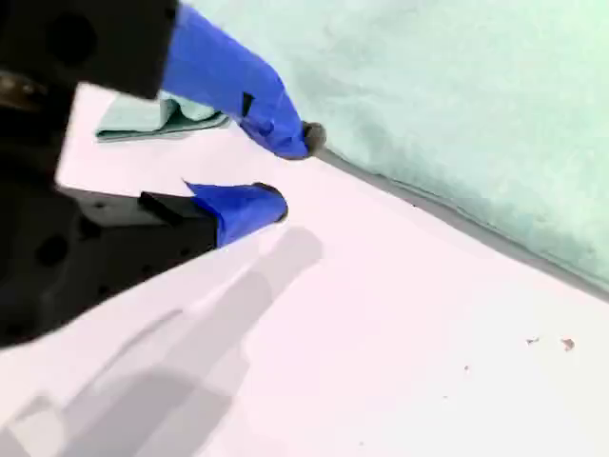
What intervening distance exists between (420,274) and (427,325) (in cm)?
2.0

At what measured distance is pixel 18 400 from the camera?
155 mm

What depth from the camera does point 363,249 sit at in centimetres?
15.4

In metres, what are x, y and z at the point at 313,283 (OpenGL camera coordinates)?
(-0.005, -0.026, -0.151)

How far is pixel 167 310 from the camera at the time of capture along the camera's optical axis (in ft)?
0.532

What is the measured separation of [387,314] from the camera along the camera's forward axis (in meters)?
0.133

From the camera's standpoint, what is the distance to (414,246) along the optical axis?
0.489 feet

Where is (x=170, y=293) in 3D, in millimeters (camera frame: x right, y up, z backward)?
(-63, -33, -168)

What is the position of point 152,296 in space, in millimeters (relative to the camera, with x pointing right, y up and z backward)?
(-71, -34, -169)

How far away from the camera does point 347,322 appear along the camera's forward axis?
137 millimetres

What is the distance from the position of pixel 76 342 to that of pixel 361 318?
11.5 cm

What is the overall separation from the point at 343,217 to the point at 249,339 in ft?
0.212

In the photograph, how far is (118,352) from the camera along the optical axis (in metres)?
0.156

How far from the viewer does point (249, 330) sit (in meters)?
0.146

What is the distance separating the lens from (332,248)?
160 millimetres

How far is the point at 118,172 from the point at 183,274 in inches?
4.27

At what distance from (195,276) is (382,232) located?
0.079m
